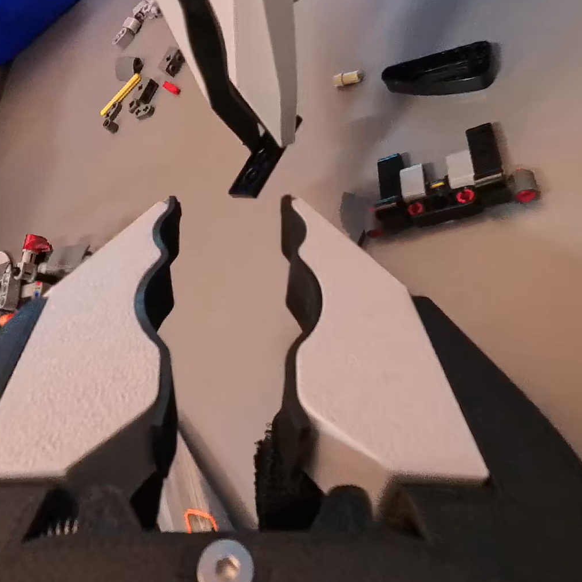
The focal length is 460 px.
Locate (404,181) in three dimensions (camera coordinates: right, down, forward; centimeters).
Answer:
(4.0, -4.1, 17.2)

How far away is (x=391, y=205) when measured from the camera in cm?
16.3

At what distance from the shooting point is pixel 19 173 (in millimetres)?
355

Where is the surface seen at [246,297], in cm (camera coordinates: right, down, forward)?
(-2.1, 0.2, 20.5)

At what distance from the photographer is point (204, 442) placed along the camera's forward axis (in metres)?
0.20

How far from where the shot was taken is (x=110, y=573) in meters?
0.05

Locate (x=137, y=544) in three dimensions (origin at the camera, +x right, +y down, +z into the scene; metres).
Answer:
(-0.017, 0.028, 0.052)

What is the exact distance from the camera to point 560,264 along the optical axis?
150 mm

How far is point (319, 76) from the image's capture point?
8.48 inches

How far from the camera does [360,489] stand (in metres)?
0.06

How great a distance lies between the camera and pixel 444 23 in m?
0.19

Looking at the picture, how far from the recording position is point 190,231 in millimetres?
234
